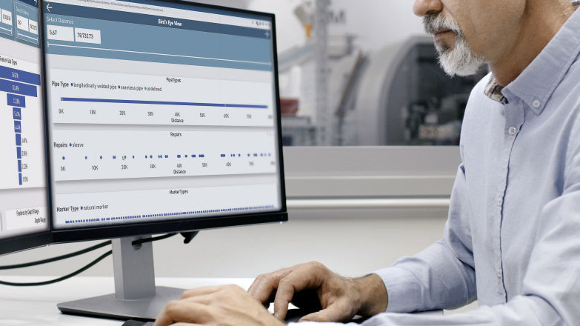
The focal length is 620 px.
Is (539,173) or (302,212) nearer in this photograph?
(539,173)

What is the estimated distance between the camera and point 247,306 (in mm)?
695

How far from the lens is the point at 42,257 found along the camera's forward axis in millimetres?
1531

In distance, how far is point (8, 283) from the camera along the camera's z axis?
1.26 metres

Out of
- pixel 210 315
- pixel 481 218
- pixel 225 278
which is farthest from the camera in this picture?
pixel 225 278

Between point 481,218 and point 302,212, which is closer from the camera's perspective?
point 481,218

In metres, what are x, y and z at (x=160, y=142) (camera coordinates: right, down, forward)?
(-0.21, -0.03, 1.02)

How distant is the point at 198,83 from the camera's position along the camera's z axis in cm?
107

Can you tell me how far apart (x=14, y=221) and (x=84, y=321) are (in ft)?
0.91

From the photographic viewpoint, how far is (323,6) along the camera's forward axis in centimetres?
182

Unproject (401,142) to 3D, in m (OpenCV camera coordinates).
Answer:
(0.33, -0.06, 1.81)

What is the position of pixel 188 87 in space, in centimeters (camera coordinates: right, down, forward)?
(-17, -13, 105)

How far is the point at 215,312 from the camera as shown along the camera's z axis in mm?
681

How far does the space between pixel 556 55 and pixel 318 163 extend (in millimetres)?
879

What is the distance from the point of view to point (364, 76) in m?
1.89

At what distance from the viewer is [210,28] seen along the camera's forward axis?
1.08m

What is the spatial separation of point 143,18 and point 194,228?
1.18 ft

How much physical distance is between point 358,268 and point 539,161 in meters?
0.82

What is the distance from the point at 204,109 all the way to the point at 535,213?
1.83 feet

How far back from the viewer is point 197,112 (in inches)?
41.7

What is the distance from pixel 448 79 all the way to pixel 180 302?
1383 millimetres

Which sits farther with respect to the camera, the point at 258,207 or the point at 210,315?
the point at 258,207

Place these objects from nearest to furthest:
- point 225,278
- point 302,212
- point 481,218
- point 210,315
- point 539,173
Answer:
point 210,315, point 539,173, point 481,218, point 225,278, point 302,212
